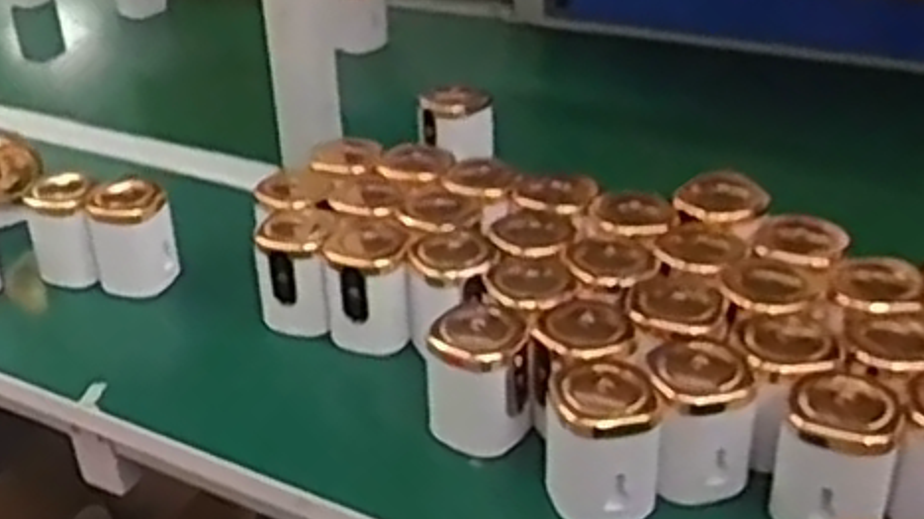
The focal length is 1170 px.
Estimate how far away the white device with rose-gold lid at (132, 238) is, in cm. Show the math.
Edges: (121, 179), (144, 299)
Actual size ≈ 9.0 cm
Size in the image = √((144 − 121)² + (299 − 179)²) = 122 px
Distance from the camera = focal length × actual size / size in the image = 1170 × 9.0 / 122 = 86.3 cm
